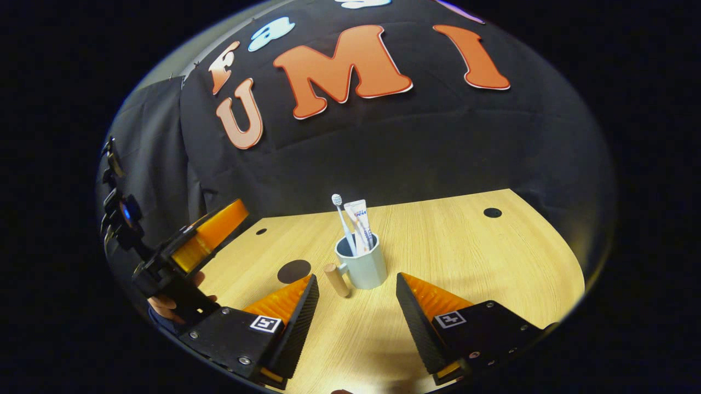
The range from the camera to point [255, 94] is 445 mm.
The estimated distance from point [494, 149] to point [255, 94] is 817 mm.
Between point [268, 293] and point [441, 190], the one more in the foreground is point [268, 293].
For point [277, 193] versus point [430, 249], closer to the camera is point [430, 249].
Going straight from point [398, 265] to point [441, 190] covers 331 mm.
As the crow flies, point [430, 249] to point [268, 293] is 392 mm.
